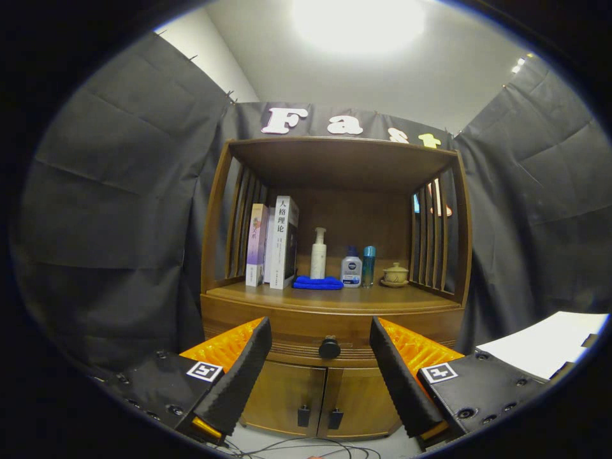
[request] Depth estimate for the point at (314, 327), please.
[reply] approx. 13.2 inches
[request] What is the direct line distance between the drawer located at (303, 325) and the blue cloth located at (317, 283)?
[reply] approx. 8.1 inches
[request] How far back from the lens is the point at (464, 141)?
[reply] approx. 45.7 inches
[request] Could you check which is nearer to the camera, the drawer located at (303, 325) or the small lidded cup located at (395, 274)?
[reply] the drawer
[request] Let me know the depth of the point at (338, 264).
[reply] approx. 27.6 inches
[request] Range to the point at (347, 271)?
[reply] approx. 22.9 inches
